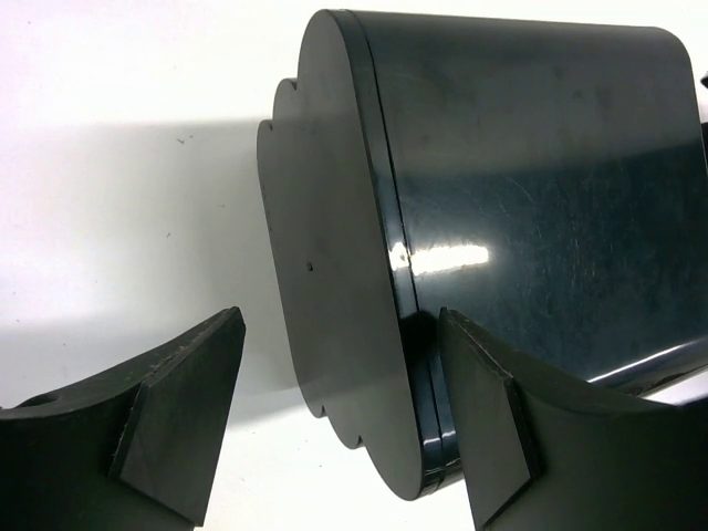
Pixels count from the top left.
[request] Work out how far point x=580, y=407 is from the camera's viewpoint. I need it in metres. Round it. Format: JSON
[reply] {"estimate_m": 0.07}
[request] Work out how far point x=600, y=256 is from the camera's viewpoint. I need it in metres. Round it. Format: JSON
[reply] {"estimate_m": 0.19}
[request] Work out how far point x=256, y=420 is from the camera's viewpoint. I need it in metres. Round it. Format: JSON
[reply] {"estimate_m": 0.31}
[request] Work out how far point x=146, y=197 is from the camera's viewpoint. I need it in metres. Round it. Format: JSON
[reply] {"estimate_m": 0.29}
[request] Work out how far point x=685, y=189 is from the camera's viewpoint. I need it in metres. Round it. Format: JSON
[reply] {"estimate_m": 0.21}
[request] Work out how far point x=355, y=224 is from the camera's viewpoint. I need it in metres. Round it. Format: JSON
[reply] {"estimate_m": 0.17}
